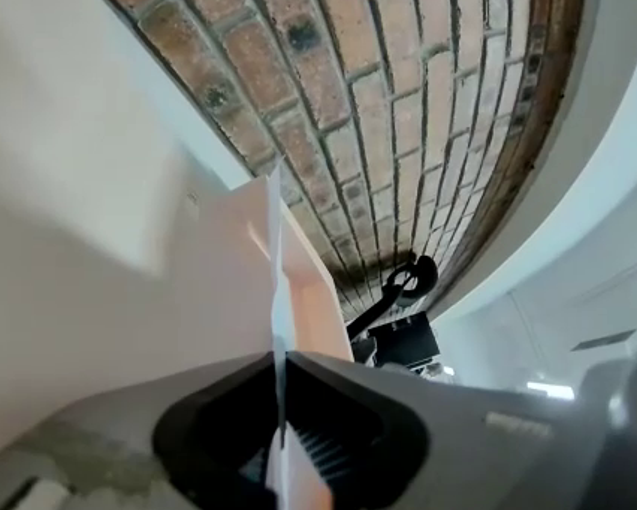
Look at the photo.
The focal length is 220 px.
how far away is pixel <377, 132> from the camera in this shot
325 mm
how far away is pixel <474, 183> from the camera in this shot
524 mm
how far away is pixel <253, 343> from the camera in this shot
182 mm
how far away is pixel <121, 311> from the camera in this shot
80 mm
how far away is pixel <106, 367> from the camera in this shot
65 mm
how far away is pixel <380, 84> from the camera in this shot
255 mm
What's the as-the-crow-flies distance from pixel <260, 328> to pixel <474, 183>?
612 mm
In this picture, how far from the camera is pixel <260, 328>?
202 mm
